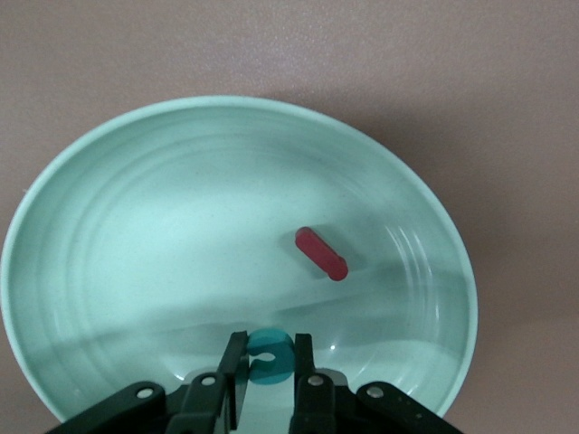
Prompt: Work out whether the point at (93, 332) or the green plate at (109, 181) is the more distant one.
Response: the point at (93, 332)

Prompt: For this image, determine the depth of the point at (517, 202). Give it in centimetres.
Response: 15.2 centimetres

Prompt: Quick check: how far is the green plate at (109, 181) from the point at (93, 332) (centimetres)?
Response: 7.6 centimetres

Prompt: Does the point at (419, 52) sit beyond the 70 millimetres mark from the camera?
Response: yes

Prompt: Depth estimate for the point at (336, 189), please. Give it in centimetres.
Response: 13.9 centimetres

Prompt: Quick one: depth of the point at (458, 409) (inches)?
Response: 7.5 inches

